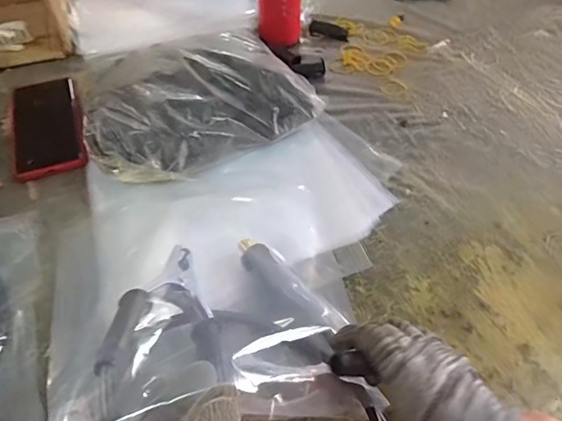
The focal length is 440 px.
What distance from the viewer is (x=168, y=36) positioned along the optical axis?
2.240ft

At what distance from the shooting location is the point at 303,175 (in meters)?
0.508

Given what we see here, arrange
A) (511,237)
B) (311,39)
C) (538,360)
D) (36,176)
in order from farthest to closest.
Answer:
1. (311,39)
2. (36,176)
3. (511,237)
4. (538,360)

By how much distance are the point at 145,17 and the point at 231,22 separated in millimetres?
142

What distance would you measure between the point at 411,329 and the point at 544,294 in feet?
0.611

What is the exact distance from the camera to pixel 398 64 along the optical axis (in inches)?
25.76

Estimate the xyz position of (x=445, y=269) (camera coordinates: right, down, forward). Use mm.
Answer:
(167, 59, 438)

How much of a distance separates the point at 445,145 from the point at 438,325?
24.6 centimetres

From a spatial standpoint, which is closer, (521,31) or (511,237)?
(511,237)

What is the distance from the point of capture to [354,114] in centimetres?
58.4

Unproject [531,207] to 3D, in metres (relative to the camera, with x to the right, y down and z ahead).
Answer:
(0.287, -0.003, 0.486)

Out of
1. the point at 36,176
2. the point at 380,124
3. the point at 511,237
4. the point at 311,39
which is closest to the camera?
the point at 511,237

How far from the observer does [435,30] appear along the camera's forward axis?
2.351 ft

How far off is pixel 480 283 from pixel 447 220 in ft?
0.259

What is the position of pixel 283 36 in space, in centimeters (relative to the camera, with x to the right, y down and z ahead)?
(0.4, -26.6, 66.7)

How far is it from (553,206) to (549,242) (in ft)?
0.190

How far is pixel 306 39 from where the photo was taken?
698 millimetres

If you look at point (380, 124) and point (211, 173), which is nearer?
point (211, 173)

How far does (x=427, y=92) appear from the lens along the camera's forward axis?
61.3 cm

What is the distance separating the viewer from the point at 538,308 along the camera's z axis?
1.350ft

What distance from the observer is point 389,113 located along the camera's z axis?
58.5 cm

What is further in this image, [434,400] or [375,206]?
[375,206]

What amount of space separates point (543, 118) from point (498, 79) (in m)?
0.095
